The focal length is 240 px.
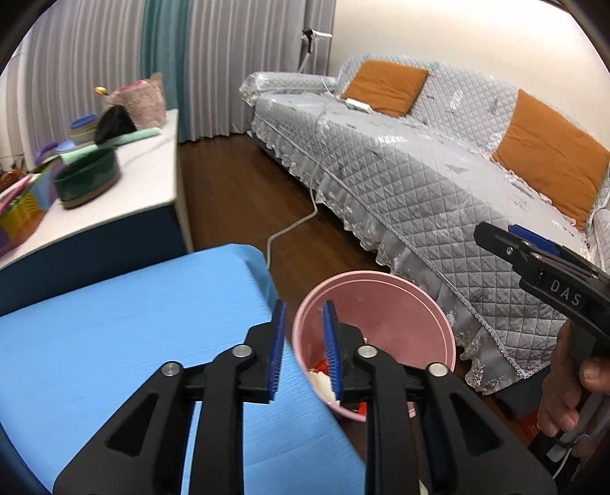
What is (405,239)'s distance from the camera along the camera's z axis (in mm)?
597

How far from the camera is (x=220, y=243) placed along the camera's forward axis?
0.825 meters

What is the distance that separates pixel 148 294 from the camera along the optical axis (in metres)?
0.266

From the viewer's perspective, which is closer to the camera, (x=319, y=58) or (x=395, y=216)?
(x=395, y=216)

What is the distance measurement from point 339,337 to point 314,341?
0.333m

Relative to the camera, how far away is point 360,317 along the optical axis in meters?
0.439

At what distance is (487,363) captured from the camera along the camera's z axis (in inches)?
15.46

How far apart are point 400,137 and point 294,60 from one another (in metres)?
1.782

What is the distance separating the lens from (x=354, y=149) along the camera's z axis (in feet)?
2.216

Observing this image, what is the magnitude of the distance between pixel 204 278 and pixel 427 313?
359mm

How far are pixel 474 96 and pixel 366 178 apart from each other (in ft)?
2.736

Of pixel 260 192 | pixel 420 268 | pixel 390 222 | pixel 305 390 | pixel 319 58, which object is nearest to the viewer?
pixel 305 390

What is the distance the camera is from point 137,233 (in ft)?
0.871

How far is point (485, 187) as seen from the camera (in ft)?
1.385

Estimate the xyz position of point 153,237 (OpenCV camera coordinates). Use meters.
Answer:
(-0.216, -0.015, 0.284)

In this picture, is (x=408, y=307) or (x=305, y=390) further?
(x=408, y=307)

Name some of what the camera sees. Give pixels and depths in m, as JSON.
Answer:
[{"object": "bin", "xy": [400, 304], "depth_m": 0.392}]

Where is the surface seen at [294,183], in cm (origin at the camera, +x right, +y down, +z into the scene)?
(-5.6, -34.5, 122.1)
